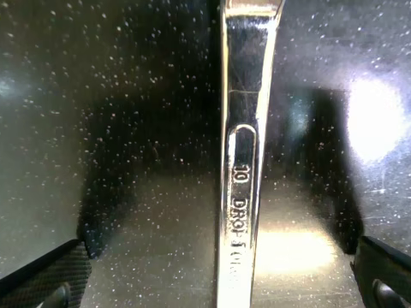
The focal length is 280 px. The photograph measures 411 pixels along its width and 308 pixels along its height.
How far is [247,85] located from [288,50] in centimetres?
1.4

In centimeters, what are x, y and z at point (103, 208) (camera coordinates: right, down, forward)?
(-3.4, 1.8, 9.2)

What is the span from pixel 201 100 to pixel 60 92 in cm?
3.8

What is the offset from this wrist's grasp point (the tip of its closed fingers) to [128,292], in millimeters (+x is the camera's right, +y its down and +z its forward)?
(-34, 19, 14)

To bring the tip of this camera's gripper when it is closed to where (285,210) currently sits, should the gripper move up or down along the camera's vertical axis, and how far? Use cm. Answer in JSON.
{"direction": "up", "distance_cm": 1.8}

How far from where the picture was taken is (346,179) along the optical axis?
3.33 inches

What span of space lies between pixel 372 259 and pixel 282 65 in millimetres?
63

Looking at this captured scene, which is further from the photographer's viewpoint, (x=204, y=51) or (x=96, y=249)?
(x=96, y=249)

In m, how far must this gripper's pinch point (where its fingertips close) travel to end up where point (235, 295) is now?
0.02

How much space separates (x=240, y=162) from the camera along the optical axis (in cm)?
7.6

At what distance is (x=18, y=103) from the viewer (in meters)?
0.08

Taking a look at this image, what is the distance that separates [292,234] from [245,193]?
0.097ft

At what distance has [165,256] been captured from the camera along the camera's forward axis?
10.1cm

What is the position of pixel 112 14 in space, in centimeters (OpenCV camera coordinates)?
(-2.2, -3.3, 6.7)

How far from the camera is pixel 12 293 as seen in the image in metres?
0.07

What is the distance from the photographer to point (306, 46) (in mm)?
69

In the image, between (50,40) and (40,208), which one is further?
(40,208)

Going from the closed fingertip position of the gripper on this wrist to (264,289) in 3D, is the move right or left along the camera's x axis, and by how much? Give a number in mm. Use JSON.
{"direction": "right", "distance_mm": 20}

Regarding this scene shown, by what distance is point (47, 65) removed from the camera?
2.85 inches

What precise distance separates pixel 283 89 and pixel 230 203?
0.115ft

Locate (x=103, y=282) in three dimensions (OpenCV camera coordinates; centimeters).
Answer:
(-4.0, 5.0, 10.8)

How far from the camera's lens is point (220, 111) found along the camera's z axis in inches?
2.99

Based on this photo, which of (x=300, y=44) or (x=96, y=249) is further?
(x=96, y=249)

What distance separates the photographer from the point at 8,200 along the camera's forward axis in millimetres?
91
